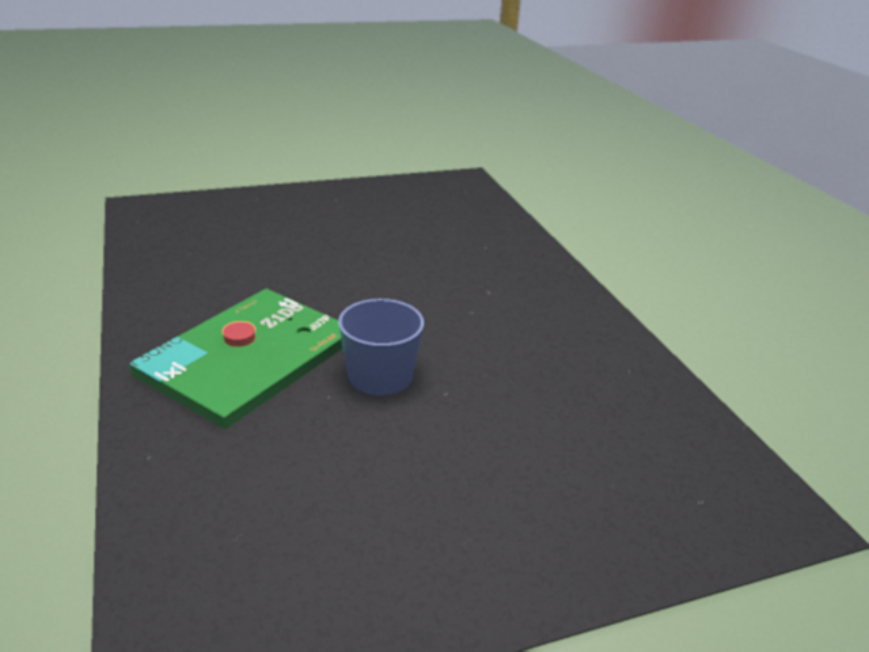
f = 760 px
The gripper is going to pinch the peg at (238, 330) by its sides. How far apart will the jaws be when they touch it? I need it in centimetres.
2.1
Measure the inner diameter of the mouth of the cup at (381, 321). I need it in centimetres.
4.9
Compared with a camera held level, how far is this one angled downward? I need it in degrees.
33
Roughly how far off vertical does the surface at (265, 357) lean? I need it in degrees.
90
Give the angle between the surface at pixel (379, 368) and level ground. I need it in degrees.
82
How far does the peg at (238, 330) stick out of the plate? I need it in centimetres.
0.7
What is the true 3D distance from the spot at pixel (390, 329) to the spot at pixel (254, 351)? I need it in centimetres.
8.9
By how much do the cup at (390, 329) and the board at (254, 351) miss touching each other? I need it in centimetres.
1.6
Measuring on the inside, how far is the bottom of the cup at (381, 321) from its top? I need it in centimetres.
3.8
